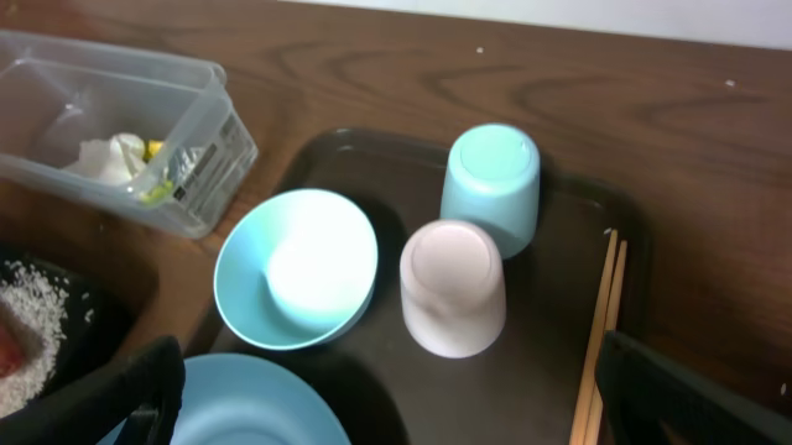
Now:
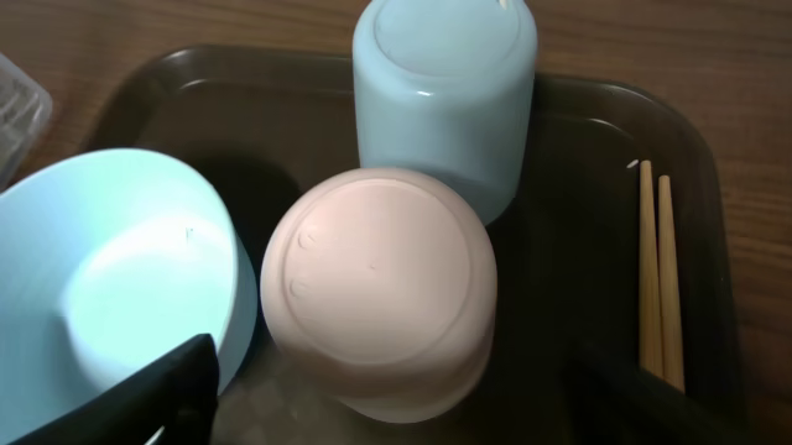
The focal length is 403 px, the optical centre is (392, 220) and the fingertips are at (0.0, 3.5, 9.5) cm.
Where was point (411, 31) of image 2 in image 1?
[477, 157]
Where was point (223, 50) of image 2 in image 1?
[364, 131]
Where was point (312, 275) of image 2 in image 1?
[424, 262]
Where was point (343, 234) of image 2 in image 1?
[438, 247]
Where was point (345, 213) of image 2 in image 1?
[440, 239]
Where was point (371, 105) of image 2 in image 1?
[453, 188]
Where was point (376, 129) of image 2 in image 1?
[455, 199]
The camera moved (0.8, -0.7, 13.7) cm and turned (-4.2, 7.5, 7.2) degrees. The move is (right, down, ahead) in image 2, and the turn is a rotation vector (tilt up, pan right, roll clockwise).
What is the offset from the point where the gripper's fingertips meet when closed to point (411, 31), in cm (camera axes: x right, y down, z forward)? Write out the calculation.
In image 1: (477, 157)
Lens distortion: small
Corrected for the turn = (477, 157) rotated by (4.2, -7.5, -7.2) degrees = (414, 121)
Shift in y = 121 - 31 = 90 px
Pixels from centre = 121 - 220 = -99 px
Depth = (focal length * move down - pixels from centre * move ahead) / shift = (403 * (-0.7) - (-99) * 13.7) / 90 = (-282.1 - (-1356.3)) / 90 = 1074.2 / 90 = 11.9 cm
Right of the camera = (x - centre x) * depth / focal length = (411 - 392) * 11.9 / 403 = 0.6 cm
Down from the camera = (y - centre y) * depth / focal length = (31 - 220) * 11.9 / 403 = -5.6 cm
Offset = (right, down, depth) - fingertips = (0.6, -5.6, 11.9) - (0.0, 3.5, 9.5) = (0.6, -9.1, 2.4) cm
Would the fingertips close on that exact spot? no
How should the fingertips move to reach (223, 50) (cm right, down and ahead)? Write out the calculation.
In image 1: (364, 131)
Lens distortion: small
Corrected for the turn = (364, 131) rotated by (4.2, -7.5, -7.2) degrees = (296, 105)
Shift in x = 296 - 223 = 73 px
Pixels from centre = 296 - 392 = -96 px
Depth = (focal length * move right - pixels from centre * move ahead) / shift = (403 * 0.8 - (-96) * 13.7) / 73 = (322.4 - (-1315.2)) / 73 = 1637.6 / 73 = 22.4 cm
Right of the camera = (x - centre x) * depth / focal length = (223 - 392) * 22.4 / 403 = -9.4 cm
Down from the camera = (y - centre y) * depth / focal length = (50 - 220) * 22.4 / 403 = -9.4 cm
Offset = (right, down, depth) - fingertips = (-9.4, -9.4, 22.4) - (0.0, 3.5, 9.5) = (-9.4, -12.9, 12.9) cm
Would the fingertips close on that exact spot? no
